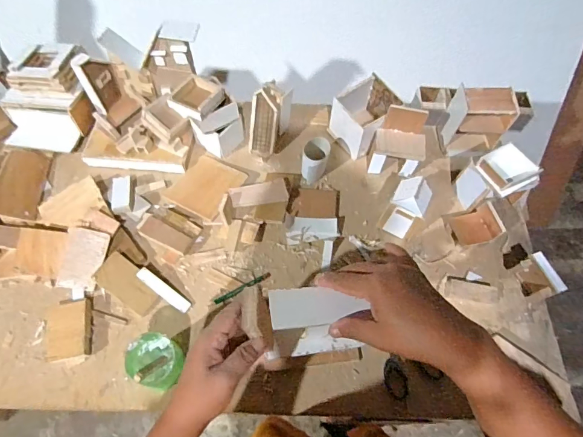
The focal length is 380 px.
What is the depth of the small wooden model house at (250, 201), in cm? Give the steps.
Edge pixels: (220, 203), (288, 201)
Real size across the line of sight ≈ 10.8 cm
Apparent size = √((288 - 220)² + (203 - 201)²) = 68 px
Distance from the camera = focal length × real size / apparent size = 380 × 10.8 / 68 = 60.4 cm
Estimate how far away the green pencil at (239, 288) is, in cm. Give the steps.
Edge pixels: (213, 303), (270, 274)
Real size across the line of sight ≈ 9.1 cm
Apparent size = √((270 - 213)² + (303 - 274)²) = 64 px
Distance from the camera = focal length × real size / apparent size = 380 × 9.1 / 64 = 54.0 cm
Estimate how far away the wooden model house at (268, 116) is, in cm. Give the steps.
Edge pixels: (272, 82), (265, 159)
Real size across the line of sight ≈ 13.2 cm
Apparent size = √((272 - 265)² + (159 - 82)²) = 77 px
Distance from the camera = focal length × real size / apparent size = 380 × 13.2 / 77 = 65.1 cm
